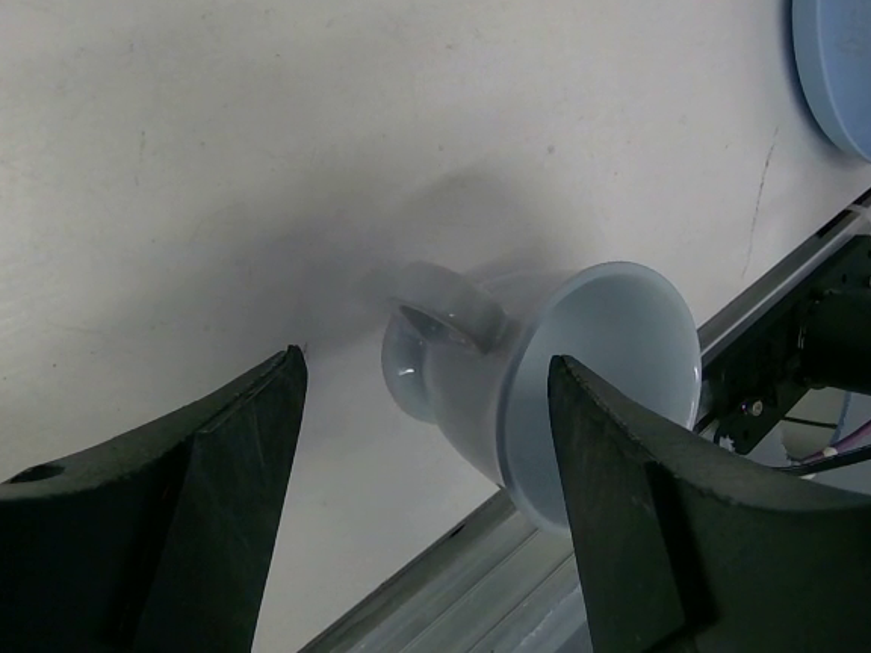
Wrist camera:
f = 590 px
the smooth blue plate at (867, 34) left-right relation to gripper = right
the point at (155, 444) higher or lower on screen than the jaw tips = lower
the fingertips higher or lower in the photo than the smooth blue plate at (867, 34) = lower
